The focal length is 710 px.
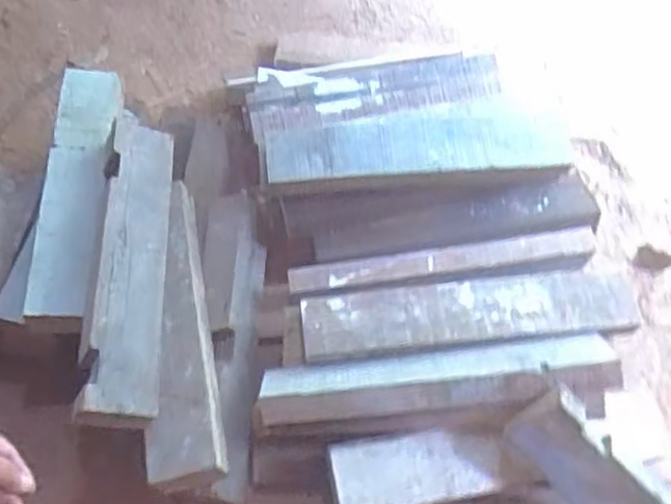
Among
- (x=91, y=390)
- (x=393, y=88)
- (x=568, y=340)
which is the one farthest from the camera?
(x=393, y=88)

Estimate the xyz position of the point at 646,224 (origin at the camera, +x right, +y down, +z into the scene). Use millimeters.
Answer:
(631, -57, 1494)

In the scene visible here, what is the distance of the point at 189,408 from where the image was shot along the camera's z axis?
3.504 ft

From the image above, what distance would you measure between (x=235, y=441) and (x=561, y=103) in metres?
1.051

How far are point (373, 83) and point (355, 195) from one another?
261 mm

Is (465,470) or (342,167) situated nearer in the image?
(465,470)

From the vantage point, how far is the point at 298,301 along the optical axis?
4.024 feet

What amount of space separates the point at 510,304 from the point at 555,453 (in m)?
0.236

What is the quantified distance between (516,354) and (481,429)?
5.06 inches

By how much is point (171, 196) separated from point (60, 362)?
365 millimetres

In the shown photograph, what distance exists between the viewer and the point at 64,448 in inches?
48.53

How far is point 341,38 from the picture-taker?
5.603 ft

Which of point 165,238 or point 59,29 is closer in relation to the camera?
point 165,238

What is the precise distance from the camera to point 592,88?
5.859ft

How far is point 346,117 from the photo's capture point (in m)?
1.442

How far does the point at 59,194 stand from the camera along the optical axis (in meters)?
1.195

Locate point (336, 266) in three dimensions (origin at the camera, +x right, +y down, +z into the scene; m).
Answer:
(0.000, 0.025, 1.277)

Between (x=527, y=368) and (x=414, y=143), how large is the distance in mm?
424

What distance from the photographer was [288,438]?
3.953ft

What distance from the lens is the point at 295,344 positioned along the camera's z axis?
3.952 feet

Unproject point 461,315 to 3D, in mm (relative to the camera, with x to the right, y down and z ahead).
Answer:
(205, 102, 1185)

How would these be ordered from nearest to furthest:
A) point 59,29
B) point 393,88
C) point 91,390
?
point 91,390 < point 393,88 < point 59,29
